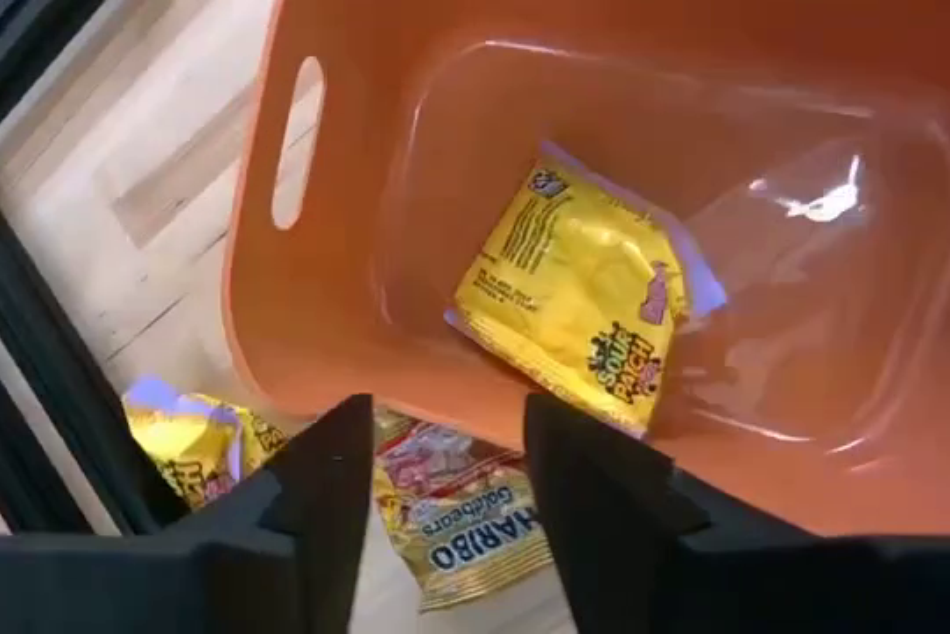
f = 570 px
Q1. How much approach distance remains between the fingertips and the yellow candy packet located at (454, 495)? Answer in inches. Use a full sentence.
A1. Looking down the gripper's axis, the fingertips are behind the yellow candy packet located at (454, 495) by 3 inches.

Q2. How far left or right, up or down, and forward or back must the fingertips move to reach the orange bin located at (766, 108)? Answer in inches. Use a full sentence.
A2. My fingers reach the orange bin once I move 4 inches right, 2 inches up and 3 inches forward.

Q3. In the end effector frame, what up/down move lines me up with the yellow candy packet located at (454, 495)? Answer in inches. Use a full sentence.
A3. In the tool frame, the up-or-down offset from the tool line to the yellow candy packet located at (454, 495) is 3 inches down.

